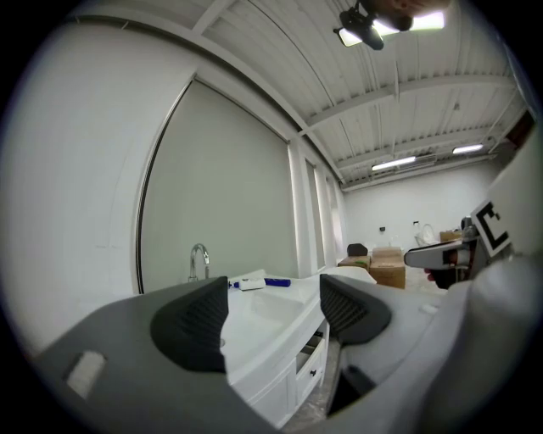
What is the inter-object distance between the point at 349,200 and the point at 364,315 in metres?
4.784

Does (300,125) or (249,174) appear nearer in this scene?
(249,174)

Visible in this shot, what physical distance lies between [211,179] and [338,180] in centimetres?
393.8

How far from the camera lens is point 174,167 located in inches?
25.04

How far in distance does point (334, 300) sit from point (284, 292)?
0.608m

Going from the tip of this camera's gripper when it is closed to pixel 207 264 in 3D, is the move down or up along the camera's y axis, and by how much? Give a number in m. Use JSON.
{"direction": "down", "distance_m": 0.120}

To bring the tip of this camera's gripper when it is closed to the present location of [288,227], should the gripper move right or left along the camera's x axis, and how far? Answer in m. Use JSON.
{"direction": "right", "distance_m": 0.172}

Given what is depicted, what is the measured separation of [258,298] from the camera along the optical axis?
588 mm

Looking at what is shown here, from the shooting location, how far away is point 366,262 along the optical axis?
1.663 m

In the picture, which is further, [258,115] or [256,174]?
[258,115]

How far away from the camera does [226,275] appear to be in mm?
788

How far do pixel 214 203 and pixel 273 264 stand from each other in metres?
0.770

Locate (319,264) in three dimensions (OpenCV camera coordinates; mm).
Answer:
(792, 831, 2065)

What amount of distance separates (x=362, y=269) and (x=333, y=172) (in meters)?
2.756

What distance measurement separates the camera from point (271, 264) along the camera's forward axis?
1.152 metres

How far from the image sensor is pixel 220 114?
3.125 ft

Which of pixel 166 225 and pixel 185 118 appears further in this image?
pixel 185 118

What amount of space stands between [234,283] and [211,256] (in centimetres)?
24.3

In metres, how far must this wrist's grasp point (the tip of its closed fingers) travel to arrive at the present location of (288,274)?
1.352

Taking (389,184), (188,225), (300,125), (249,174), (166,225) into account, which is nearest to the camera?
(166,225)

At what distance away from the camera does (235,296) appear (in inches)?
21.79

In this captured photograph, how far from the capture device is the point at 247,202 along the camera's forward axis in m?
1.061

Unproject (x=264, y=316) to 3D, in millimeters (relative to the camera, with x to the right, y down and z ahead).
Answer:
(-44, 476, 513)

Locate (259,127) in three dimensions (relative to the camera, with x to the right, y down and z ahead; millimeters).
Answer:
(-176, -1095, 1389)

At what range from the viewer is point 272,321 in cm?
47.0

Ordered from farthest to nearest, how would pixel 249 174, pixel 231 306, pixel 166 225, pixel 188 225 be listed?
1. pixel 249 174
2. pixel 188 225
3. pixel 166 225
4. pixel 231 306

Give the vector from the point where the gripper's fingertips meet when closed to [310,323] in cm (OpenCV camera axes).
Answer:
(11.6, 30.3, 23.2)
